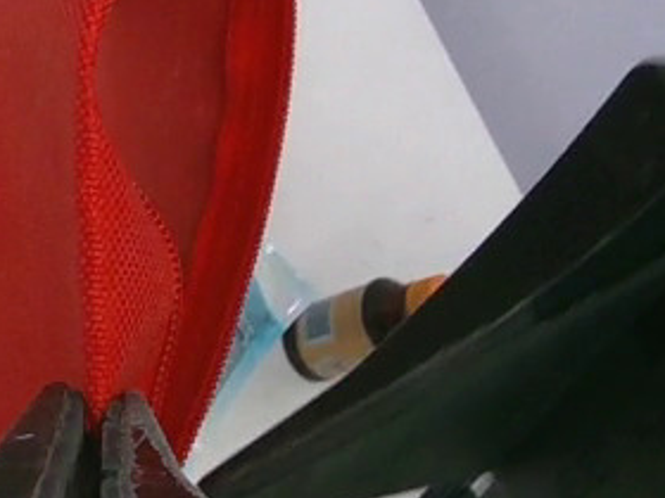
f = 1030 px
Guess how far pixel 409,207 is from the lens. 70.9 centimetres
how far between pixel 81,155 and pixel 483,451 12.4 centimetres
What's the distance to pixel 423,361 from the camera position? 19.7 centimetres
